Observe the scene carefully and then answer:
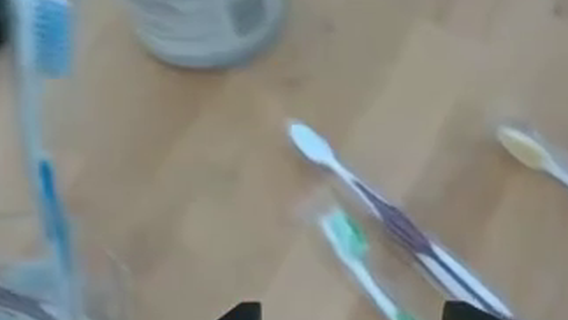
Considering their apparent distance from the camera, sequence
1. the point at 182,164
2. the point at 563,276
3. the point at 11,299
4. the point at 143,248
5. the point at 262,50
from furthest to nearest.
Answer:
the point at 262,50 > the point at 182,164 > the point at 143,248 > the point at 563,276 > the point at 11,299

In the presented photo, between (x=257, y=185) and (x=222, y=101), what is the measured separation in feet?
0.216

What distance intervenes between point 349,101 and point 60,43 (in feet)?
0.645

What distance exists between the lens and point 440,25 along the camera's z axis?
383 millimetres

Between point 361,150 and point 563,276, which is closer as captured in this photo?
point 563,276

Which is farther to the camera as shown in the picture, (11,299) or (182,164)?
(182,164)

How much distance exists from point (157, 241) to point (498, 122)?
21.3cm

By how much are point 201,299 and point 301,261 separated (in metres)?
0.058

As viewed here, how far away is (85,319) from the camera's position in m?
0.301

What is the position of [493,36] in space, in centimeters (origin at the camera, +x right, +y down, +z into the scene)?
(13.5, -7.9, 37.4)

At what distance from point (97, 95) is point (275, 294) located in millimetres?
181

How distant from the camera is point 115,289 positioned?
12.22 inches

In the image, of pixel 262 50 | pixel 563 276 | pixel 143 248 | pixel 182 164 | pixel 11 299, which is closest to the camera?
pixel 11 299

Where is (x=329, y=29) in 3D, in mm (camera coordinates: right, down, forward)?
(31, -86, 390)

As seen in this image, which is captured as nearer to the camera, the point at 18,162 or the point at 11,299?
the point at 11,299

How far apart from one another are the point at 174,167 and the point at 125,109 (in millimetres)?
57

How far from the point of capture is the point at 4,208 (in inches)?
13.54

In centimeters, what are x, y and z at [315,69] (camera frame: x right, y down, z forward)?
(2.0, -5.7, 37.4)

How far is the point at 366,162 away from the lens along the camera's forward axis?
336 millimetres

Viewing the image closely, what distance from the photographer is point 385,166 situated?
33.4cm

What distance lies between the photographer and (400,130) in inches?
13.57

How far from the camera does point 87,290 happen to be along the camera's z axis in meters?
0.311

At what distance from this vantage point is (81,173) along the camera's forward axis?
1.152 ft
